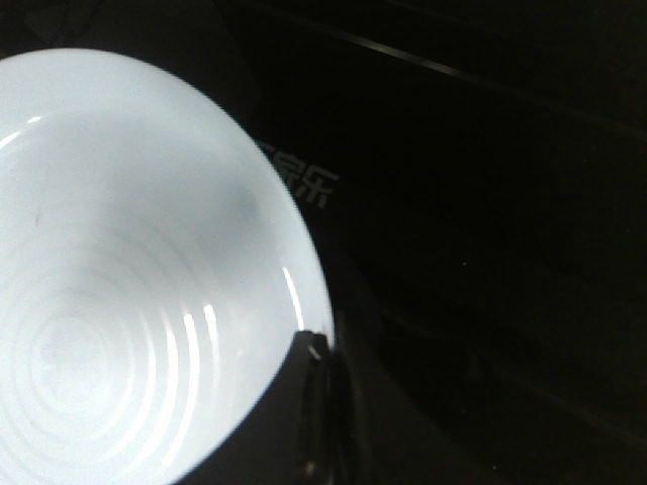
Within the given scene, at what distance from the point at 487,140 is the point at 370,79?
5.3 centimetres

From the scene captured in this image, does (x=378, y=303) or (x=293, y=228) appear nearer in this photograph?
(x=293, y=228)

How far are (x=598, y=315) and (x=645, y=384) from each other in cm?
2.4

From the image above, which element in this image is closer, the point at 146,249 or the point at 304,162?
the point at 146,249

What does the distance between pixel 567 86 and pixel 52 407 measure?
0.658 feet

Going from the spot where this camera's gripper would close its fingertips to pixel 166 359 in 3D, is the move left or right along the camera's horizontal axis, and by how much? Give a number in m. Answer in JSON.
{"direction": "left", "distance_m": 0.044}

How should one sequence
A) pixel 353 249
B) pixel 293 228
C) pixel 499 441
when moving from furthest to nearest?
pixel 353 249
pixel 499 441
pixel 293 228

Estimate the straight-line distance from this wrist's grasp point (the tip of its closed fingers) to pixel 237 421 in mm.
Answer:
31

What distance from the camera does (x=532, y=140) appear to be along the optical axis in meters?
0.185

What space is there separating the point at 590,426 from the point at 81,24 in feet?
0.902

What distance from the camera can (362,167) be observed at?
0.196 metres

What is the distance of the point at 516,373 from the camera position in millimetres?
168

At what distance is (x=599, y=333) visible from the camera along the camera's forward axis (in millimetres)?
165

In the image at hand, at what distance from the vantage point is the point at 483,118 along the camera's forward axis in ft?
0.625

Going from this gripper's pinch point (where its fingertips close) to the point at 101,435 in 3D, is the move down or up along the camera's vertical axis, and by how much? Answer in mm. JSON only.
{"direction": "down", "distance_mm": 22}

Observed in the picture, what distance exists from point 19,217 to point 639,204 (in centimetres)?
19.5

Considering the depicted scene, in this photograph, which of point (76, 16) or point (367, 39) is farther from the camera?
point (76, 16)

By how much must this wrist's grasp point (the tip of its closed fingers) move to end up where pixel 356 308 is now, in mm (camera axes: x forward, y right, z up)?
(67, 10, 3)

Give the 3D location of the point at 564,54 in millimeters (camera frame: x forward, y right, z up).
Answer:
(191, 93, 67)

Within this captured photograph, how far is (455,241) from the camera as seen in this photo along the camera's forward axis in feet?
0.598

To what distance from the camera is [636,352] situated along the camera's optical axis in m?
0.162

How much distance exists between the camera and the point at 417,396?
0.566ft

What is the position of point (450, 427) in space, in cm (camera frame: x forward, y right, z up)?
(16.8, 4.4, -6.6)

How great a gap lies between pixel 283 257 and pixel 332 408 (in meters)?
0.043

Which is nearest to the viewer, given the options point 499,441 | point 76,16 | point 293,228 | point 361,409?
point 361,409

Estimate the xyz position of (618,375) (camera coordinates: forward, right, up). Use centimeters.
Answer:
(16.1, 9.6, -4.7)

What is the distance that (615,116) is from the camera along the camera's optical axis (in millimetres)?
182
